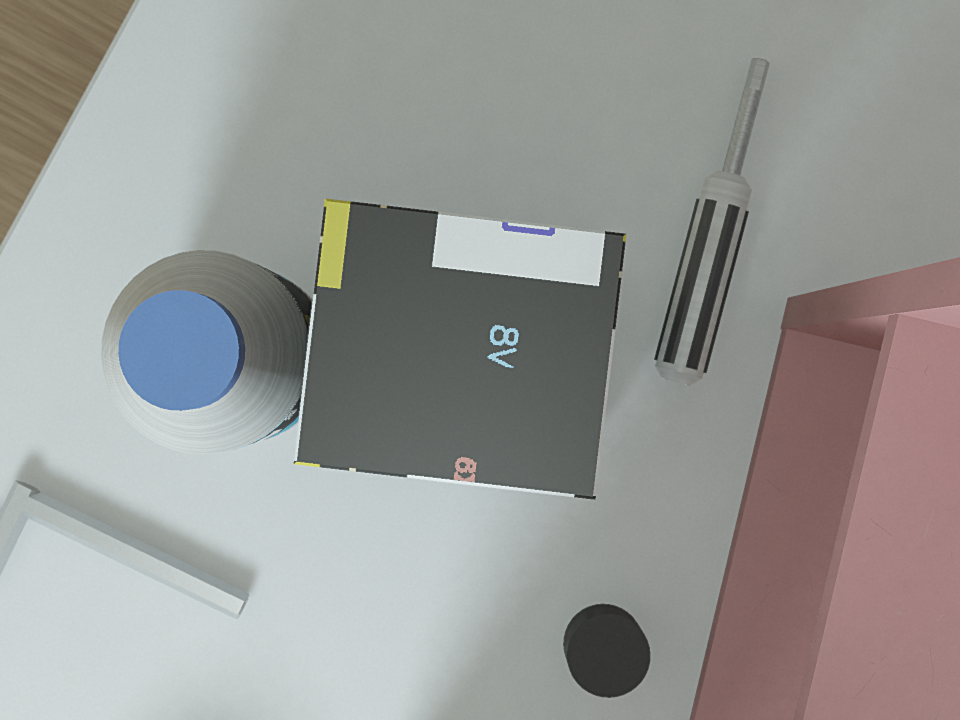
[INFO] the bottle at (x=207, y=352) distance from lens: 460 millimeters.
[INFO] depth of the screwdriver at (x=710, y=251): 579 millimeters.
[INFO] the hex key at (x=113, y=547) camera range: 587 millimeters.
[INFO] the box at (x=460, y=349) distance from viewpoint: 475 millimeters.
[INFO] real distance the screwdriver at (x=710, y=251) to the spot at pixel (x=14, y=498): 233 millimeters.
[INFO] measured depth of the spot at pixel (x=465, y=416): 474 millimeters.
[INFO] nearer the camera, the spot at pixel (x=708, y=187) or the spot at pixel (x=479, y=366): The spot at pixel (x=479, y=366).
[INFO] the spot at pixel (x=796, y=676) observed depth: 584 millimeters.
